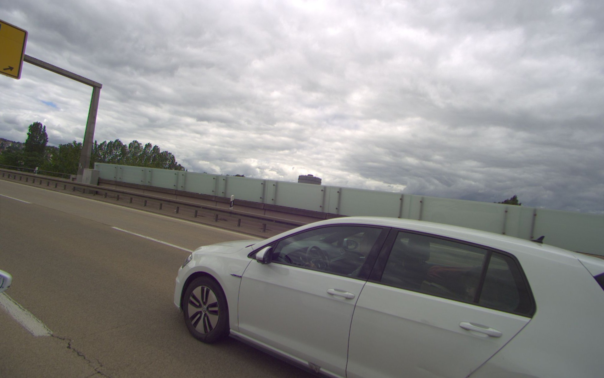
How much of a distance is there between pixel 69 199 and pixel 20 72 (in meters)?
8.69

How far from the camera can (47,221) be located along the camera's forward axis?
8.46 m

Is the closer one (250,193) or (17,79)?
(250,193)

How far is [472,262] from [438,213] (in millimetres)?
7775

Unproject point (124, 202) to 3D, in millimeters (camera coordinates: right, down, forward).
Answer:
(-10024, 276, 17429)

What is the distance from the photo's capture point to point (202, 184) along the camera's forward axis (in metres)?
15.5

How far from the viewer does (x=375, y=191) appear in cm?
1090

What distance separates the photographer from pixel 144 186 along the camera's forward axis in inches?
709

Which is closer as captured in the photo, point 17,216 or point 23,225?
point 23,225

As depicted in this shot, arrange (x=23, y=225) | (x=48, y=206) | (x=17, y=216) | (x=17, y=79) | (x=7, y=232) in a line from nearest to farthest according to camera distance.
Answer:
(x=7, y=232), (x=23, y=225), (x=17, y=216), (x=48, y=206), (x=17, y=79)

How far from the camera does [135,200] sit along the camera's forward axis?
1843 cm

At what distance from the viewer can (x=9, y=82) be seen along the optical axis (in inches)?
703

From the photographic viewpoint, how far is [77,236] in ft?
23.2

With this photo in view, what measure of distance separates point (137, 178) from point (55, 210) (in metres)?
7.94

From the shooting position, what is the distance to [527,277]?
2570mm

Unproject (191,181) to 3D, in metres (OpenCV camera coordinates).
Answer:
(-5.74, -0.79, 15.97)

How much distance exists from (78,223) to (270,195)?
6.80m

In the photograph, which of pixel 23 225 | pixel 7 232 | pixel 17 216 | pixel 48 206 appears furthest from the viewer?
pixel 48 206

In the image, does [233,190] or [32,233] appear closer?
[32,233]

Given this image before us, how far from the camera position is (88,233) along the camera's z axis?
24.7 ft

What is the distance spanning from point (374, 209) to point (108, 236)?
801 cm

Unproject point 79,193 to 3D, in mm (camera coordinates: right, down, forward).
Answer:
(-13944, -206, 19291)

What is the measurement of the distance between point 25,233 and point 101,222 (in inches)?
109
